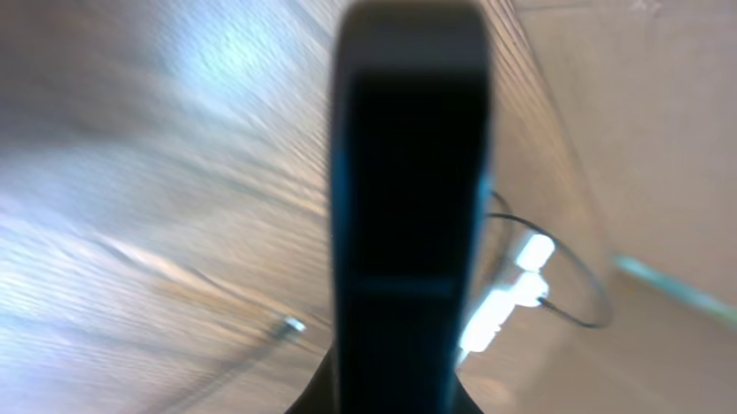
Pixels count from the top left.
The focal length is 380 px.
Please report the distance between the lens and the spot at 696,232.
21.7 inches

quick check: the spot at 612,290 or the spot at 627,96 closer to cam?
The spot at 627,96

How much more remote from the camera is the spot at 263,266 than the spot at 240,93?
2.6 inches

